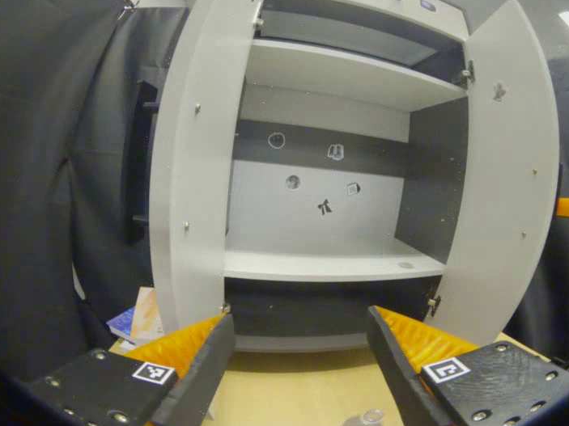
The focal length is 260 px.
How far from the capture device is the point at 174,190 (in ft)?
0.526

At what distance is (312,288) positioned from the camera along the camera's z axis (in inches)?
30.25

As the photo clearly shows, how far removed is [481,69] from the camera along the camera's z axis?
350mm

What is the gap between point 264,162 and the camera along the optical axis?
69.1 centimetres

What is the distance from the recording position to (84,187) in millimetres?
732

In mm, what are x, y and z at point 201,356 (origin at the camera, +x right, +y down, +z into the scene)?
(-40, 81, 104)

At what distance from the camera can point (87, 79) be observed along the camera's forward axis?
64.9cm

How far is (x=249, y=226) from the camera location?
738 millimetres

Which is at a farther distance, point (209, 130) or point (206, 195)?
point (206, 195)

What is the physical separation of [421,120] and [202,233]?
0.696m

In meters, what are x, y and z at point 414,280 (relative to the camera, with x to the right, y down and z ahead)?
(0.344, 0.213, 0.611)

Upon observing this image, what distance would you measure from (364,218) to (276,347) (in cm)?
48.8

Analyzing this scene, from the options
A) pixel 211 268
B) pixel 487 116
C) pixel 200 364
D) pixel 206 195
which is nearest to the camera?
pixel 200 364

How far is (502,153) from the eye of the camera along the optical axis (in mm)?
344

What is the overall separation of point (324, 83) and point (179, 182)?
554 millimetres

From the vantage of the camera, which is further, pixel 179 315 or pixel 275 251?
pixel 275 251

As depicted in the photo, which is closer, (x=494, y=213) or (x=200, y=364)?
(x=200, y=364)

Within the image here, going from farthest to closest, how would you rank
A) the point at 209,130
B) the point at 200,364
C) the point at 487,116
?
the point at 487,116, the point at 209,130, the point at 200,364

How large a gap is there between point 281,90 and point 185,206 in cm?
59.6

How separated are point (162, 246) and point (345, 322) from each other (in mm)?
584

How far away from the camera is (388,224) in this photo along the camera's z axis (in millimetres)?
777

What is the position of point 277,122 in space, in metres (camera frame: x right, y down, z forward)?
(-0.021, -0.280, 0.666)

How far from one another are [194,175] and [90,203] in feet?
2.734
